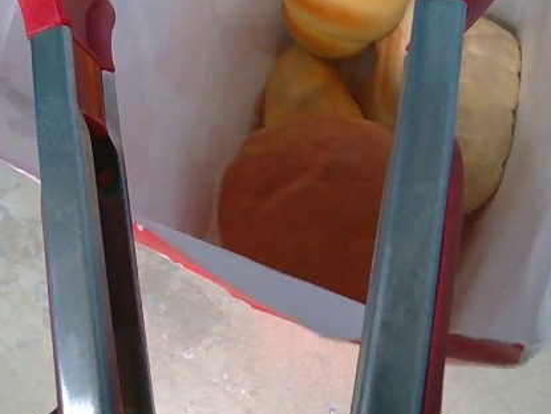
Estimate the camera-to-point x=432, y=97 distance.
6.8 centimetres.
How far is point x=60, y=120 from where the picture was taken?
7.2 centimetres.
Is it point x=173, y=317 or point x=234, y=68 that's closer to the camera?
Point x=234, y=68.
